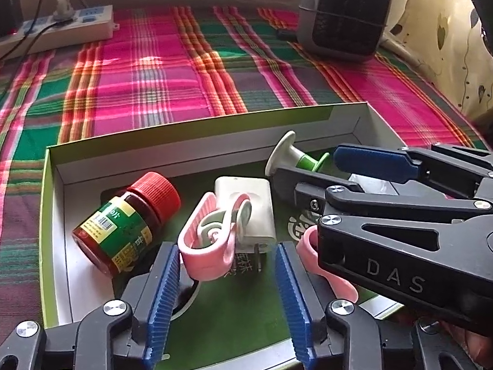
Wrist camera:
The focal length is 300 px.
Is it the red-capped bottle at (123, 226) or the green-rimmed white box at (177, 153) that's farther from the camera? The green-rimmed white box.
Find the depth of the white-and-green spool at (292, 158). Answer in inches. 7.4in.
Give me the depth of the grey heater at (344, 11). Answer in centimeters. 30.8cm.
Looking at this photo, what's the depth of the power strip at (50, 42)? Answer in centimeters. 30.6cm.
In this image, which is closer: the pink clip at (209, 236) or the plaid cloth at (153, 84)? The pink clip.
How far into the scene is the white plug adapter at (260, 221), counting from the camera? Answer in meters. 0.158m.
